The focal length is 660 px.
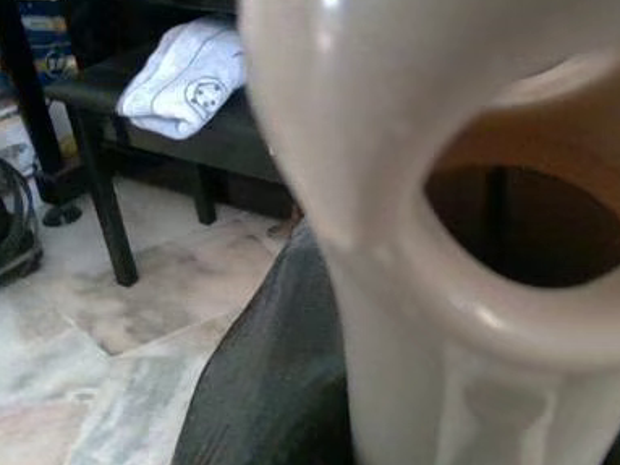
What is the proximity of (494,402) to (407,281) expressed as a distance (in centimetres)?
1.2

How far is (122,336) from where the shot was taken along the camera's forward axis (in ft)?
3.990

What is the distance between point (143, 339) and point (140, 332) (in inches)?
0.72

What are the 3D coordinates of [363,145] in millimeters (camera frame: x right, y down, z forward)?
(4, -7, 53)

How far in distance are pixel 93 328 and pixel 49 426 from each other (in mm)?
218

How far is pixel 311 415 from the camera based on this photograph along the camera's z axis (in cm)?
6.2

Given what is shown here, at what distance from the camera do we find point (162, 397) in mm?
1091

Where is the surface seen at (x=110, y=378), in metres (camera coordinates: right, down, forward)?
(-0.320, 0.234, 1.135)

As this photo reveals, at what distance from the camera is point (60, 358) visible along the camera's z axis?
1181mm

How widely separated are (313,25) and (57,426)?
1119 millimetres

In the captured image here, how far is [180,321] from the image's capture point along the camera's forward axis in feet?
4.060

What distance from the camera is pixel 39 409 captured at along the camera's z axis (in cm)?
109.4

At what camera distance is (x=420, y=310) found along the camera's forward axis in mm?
53

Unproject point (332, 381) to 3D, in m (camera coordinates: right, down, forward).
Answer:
(0.002, 0.014, 0.063)

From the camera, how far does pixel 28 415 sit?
3.555 feet

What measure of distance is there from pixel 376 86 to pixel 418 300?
17mm

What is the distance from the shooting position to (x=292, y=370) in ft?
0.211
